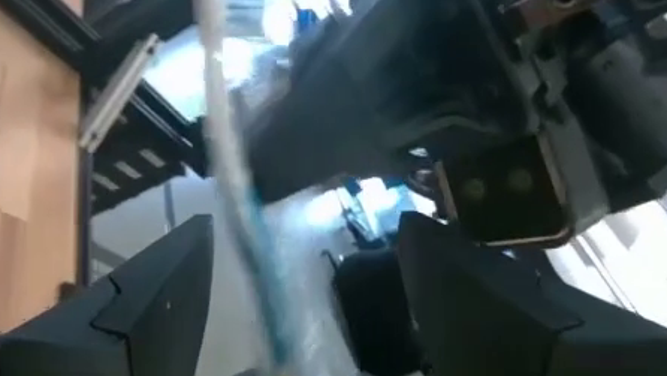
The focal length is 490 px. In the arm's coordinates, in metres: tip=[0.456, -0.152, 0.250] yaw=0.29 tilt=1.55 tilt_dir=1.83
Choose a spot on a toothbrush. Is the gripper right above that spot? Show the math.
Toothbrush: at (219, 90)
Where the gripper would land: (271, 244)
Offset right in the picture ≈ -0.034 m
Offset up in the picture ≈ 0.019 m
Picture right, in the arm's axes = (cos(yaw), sin(yaw)) = (cos(0.29), sin(0.29)) = (0.958, 0.286)
Picture up, in the arm's axes = (-sin(yaw), cos(yaw)) = (-0.286, 0.958)
Move = offset right × picture right + offset up × picture up = -0.034 × (0.958, 0.286) + 0.019 × (-0.286, 0.958) = (-0.038, 0.008) m
New position = tip + move = (0.456, -0.152) + (-0.038, 0.008) = (0.418, -0.144) m
Distance to move = √((-0.038)² + 0.008²) = 0.039 m
Lined up (within 0.02 m)? 0.039 ≥ 0.02, so no
